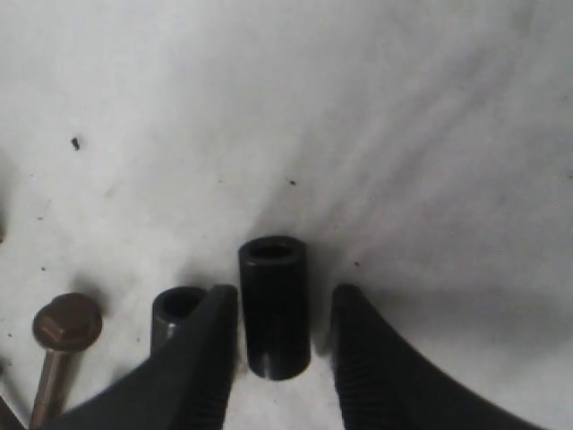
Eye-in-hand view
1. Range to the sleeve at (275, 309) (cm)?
I'd estimate 11.3 cm.
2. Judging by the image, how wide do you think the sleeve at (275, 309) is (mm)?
I'd estimate 18 mm.
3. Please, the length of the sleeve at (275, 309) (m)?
My estimate is 0.038 m.
